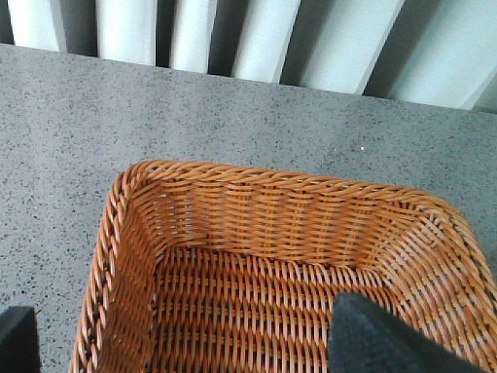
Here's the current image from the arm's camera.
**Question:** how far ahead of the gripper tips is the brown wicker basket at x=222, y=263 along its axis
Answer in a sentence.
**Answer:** In the pointing direction, the distance still to close between the jaws and the brown wicker basket at x=222, y=263 is 21.1 centimetres.

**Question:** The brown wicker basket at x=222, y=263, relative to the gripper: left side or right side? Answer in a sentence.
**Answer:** With the gripper as reference, the brown wicker basket at x=222, y=263 sits to the right.

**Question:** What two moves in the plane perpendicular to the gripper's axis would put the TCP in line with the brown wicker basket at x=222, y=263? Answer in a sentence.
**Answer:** To line the gripper up with the brown wicker basket at x=222, y=263 in its own frame, it should move 2.2 centimetres to the right and 8.4 centimetres down.

